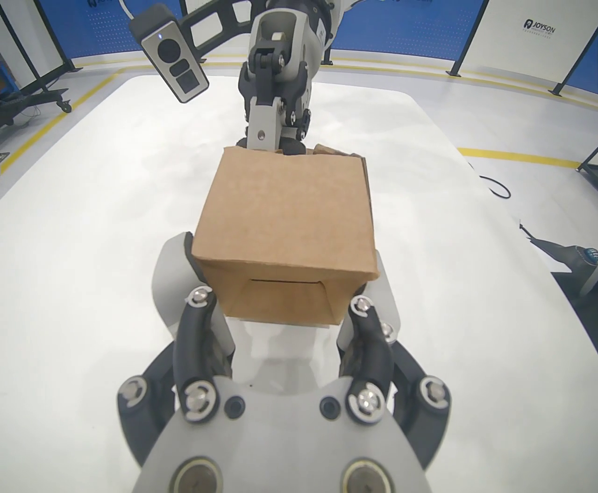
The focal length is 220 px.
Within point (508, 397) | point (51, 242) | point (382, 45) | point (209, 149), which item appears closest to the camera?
point (508, 397)

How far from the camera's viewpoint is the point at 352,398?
0.190 feet

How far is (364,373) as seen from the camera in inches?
2.62

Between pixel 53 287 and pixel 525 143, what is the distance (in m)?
2.603

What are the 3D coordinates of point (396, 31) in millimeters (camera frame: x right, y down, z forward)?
(1165, -2301, 2174)

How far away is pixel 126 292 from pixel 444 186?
0.366 metres

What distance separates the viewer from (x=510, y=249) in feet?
0.728

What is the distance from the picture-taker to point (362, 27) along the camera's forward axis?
216.6 cm

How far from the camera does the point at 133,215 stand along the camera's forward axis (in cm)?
21.9

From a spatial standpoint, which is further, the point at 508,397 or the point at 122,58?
the point at 122,58

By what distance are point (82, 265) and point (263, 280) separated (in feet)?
0.594

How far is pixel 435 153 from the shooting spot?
0.327m

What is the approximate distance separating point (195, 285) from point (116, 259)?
149 millimetres

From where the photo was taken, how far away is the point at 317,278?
10.0 centimetres

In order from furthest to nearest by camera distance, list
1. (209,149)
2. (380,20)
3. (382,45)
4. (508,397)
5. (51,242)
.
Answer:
(382,45), (380,20), (209,149), (51,242), (508,397)

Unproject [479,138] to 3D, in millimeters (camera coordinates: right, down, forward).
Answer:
(1422, -822, 1548)

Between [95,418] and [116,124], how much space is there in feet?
1.253

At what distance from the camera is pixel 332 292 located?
110mm

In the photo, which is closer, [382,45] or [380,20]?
[380,20]

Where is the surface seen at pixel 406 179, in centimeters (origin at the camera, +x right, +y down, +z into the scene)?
(15.5, -9.1, 28.2)

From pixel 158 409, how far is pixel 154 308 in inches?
4.45

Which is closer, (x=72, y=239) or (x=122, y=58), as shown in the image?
(x=72, y=239)

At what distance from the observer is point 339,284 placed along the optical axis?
4.07 inches
